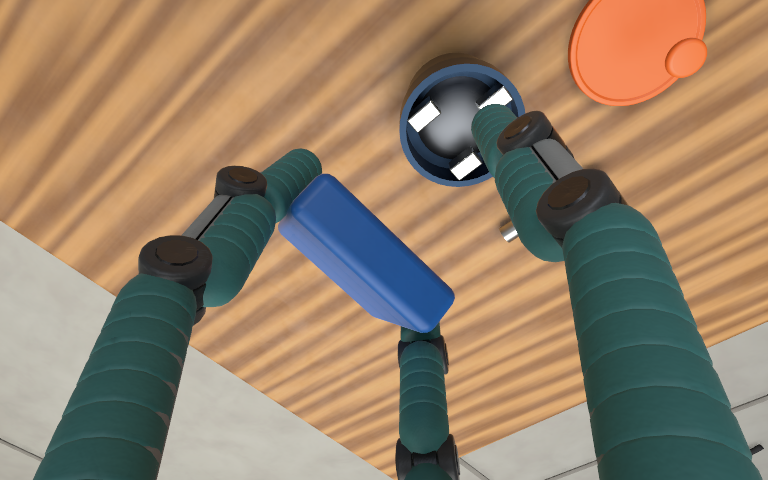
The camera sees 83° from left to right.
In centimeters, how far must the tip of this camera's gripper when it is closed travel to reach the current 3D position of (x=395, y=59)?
33.1

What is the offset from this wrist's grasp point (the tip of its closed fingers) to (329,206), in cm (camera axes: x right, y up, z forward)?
(-2.2, -0.2, -3.8)

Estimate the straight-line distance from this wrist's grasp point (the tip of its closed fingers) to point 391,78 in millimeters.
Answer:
332

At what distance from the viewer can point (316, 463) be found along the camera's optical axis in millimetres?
2319

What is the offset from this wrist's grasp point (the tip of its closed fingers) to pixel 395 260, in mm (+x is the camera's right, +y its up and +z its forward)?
(-3, -18, -33)

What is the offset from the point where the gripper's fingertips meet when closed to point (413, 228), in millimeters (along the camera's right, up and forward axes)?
(32, 3, 389)

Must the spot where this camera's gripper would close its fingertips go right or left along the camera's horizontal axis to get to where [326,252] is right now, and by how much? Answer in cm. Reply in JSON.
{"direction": "left", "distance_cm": 2.4}

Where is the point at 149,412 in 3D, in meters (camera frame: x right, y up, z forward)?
(-0.037, -0.028, 0.069)

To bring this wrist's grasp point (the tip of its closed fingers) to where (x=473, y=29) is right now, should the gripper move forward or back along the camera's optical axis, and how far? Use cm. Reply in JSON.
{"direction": "forward", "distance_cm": 26.3}

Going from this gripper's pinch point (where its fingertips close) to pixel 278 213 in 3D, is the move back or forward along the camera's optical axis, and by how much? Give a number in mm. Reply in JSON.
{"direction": "back", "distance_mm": 29}

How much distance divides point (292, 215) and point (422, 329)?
5.4cm

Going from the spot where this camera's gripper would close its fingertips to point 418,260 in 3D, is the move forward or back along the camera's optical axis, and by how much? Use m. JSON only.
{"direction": "back", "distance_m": 0.029}

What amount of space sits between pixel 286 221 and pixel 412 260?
4.5 centimetres

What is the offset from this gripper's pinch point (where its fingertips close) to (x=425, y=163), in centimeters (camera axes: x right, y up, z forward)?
(3.5, 6.3, 26.0)

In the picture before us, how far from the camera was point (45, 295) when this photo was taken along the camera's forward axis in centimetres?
174.9

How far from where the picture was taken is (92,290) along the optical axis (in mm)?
1725

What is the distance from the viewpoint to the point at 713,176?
1.647 feet

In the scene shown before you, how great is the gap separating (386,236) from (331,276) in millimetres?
50

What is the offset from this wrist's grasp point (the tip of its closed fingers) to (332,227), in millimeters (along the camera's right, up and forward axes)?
(-21, -8, -38)

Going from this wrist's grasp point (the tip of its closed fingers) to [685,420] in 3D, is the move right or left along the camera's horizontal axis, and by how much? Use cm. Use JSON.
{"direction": "right", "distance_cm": 2.7}
